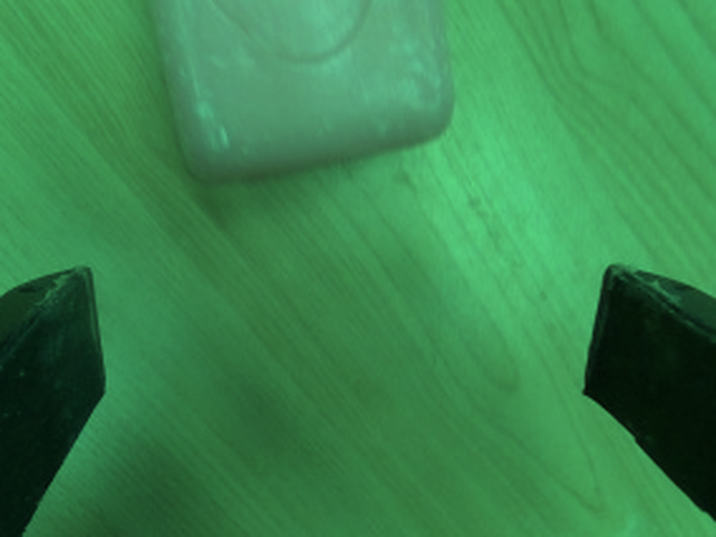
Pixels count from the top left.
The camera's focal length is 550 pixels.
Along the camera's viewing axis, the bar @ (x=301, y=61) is 0.095 m out.
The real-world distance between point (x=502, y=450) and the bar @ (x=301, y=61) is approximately 0.113 m.
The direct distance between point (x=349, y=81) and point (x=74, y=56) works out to 0.063 m.
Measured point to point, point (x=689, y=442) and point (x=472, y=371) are 0.070 m apart.
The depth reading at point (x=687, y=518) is 0.164 m.
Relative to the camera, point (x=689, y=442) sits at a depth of 0.076 m.
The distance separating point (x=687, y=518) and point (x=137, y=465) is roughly 0.155 m.
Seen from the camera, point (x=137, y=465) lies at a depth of 0.134 m.
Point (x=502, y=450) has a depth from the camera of 0.151 m.
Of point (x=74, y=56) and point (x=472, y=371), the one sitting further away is point (x=472, y=371).
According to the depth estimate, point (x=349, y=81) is 0.097 m from the camera.
